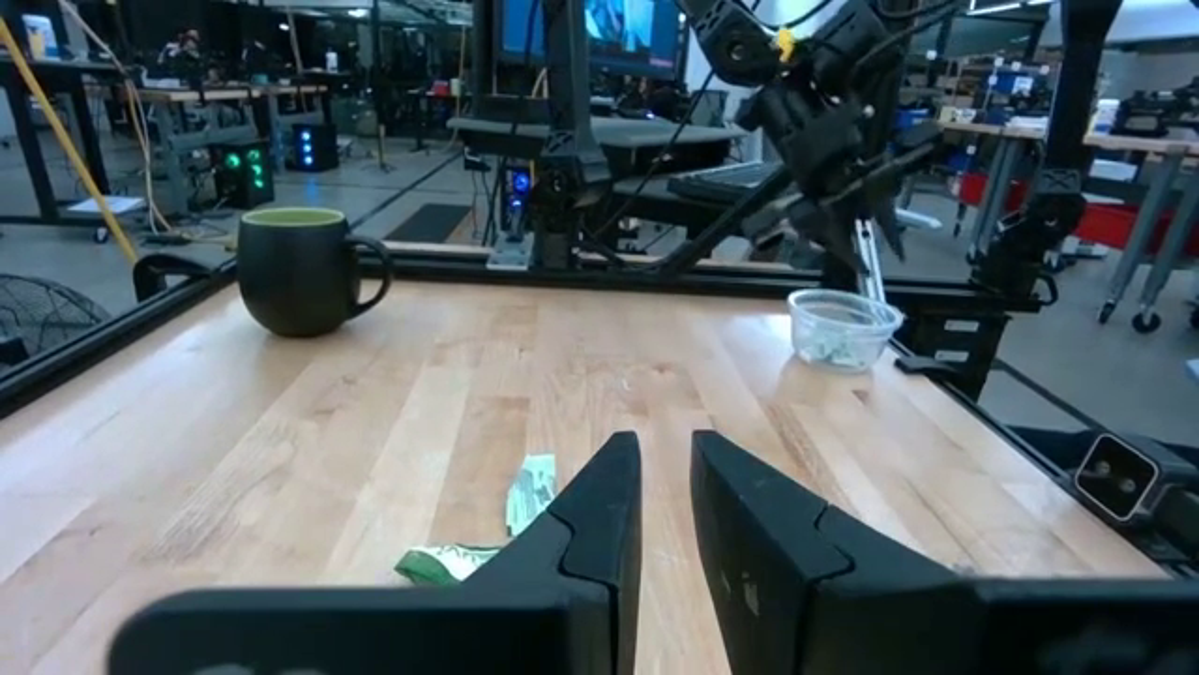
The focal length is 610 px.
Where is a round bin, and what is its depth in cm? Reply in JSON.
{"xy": [843, 329], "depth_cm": 56.6}
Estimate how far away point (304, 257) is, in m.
0.520
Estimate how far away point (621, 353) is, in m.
0.576
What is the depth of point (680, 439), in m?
0.443
